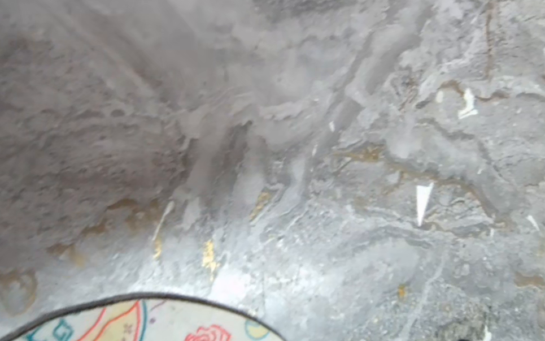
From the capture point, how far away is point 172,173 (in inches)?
5.29

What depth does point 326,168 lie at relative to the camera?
159 mm

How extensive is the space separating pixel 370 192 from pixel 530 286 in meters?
0.128

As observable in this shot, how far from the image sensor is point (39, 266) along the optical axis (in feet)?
0.403

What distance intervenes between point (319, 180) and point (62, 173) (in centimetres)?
9.5

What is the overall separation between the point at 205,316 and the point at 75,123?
0.082 m

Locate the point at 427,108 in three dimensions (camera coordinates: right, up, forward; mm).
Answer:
(70, 27, 174)

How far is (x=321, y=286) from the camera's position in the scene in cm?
16.9

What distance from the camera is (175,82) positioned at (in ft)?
0.423

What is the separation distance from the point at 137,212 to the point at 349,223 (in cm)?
8.8

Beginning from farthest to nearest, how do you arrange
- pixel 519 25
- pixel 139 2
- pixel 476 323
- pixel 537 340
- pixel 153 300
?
pixel 537 340
pixel 476 323
pixel 519 25
pixel 153 300
pixel 139 2

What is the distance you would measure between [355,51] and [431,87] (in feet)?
0.144

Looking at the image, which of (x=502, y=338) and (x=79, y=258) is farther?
(x=502, y=338)

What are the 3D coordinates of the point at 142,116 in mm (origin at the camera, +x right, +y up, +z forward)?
(-45, 17, 127)

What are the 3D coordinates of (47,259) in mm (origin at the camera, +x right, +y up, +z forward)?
(-73, -27, 123)

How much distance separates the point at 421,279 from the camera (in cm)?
19.1

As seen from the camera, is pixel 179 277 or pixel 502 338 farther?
pixel 502 338

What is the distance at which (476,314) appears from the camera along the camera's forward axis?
0.211 meters

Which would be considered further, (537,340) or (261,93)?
(537,340)

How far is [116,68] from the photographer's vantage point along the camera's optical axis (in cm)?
12.1

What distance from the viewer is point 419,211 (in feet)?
0.601

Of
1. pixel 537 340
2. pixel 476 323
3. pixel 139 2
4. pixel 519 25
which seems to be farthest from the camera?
pixel 537 340

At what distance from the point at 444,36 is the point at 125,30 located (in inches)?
5.38
